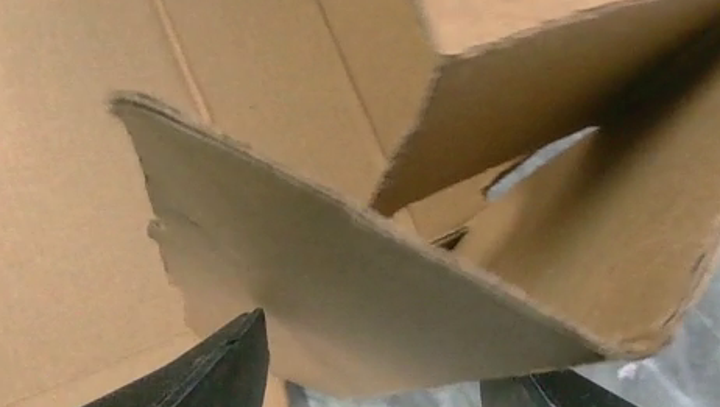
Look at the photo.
Q1. I want to know how far pixel (228, 357) is from the camera.
A1. 11.5cm

Q2. I'd like to know the distance between pixel (678, 172) and pixel (16, 322).
A2. 22.4cm

Q3. Which sits closer to the camera, pixel (56, 180) or pixel (678, 172), in this frame?
A3. Pixel (678, 172)

Q4. Say the depth of pixel (16, 322).
A4. 23.9cm

Q5. quick q: pixel (695, 209) farther from cam than pixel (33, 248)? Yes or no?
A5. No

Q6. Distance between pixel (33, 248) and pixel (56, 180) please
A6. 2.6cm

